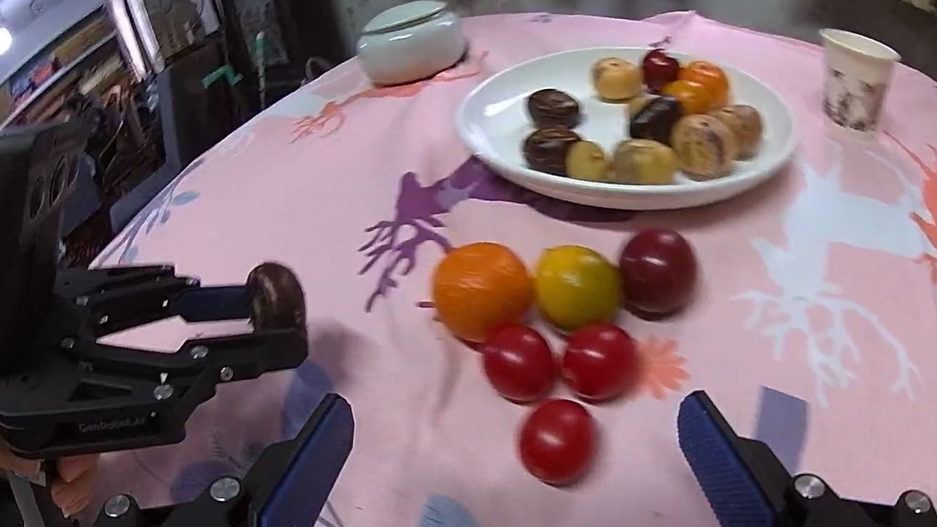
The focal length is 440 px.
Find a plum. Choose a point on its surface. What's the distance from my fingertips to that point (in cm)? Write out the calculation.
Where the fingertips would meet: pixel (522, 398), depth: about 12.9 cm
Plum: pixel (657, 270), depth: about 18.3 cm
Forward = object depth - fingertip depth = 18.3 - 12.9 = 5.4 cm
Right of the fingertips: about 5.9 cm
Down from the fingertips: about -4.0 cm
Distance = sqrt(forward^2 + right^2 + down^2) = sqrt(5.4^2 + 5.9^2 + (-4.0)^2) = 8.9 cm
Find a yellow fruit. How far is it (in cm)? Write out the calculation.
Pixel: (577, 286)
Opposite edges: (534, 291), (621, 286)
Span in pixels = sqrt((621 - 534)^2 + (291 - 286)^2) = 87 px
Actual span: about 3.8 cm
Distance from the camera = focal length * actual span / span in pixels = 440 * 3.8 / 87 = 19.2 cm
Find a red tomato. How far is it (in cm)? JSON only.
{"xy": [558, 441], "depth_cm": 14.2}
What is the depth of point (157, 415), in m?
0.096
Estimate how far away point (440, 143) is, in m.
0.346
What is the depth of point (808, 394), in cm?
15.2
